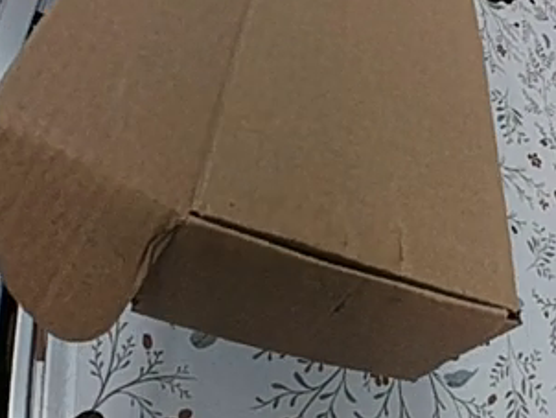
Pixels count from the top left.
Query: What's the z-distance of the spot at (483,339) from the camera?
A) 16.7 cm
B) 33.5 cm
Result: A) 16.7 cm
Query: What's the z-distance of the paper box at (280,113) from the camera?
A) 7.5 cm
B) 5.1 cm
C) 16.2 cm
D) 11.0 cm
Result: C) 16.2 cm
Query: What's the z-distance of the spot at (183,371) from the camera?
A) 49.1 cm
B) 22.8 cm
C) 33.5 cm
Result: C) 33.5 cm
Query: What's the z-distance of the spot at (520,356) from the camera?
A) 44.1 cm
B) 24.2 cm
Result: A) 44.1 cm
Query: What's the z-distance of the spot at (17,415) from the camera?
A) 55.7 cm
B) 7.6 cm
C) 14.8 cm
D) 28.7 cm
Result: D) 28.7 cm
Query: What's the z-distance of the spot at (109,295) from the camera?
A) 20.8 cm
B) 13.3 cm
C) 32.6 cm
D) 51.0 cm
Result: B) 13.3 cm
